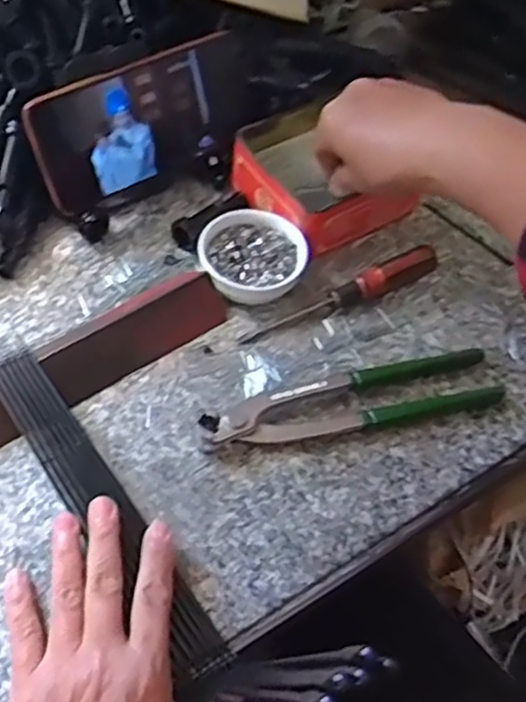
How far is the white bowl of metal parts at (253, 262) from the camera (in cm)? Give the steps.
Opposite edges: (197, 257), (310, 257)
Actual size parallel to the image plane ≈ 7.8 cm
Apparent size = 310 - 197 = 113 px
Focal length ≈ 690 px
Depth = focal length × actual size / apparent size = 690 × 7.8 / 113 = 47.6 cm
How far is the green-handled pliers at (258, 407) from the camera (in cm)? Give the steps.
Opposite edges: (207, 438), (496, 386)
Actual size parallel to the image plane ≈ 18.4 cm
Apparent size = √((496 - 207)² + (438 - 386)²) = 294 px
Depth = focal length × actual size / apparent size = 690 × 18.4 / 294 = 43.2 cm
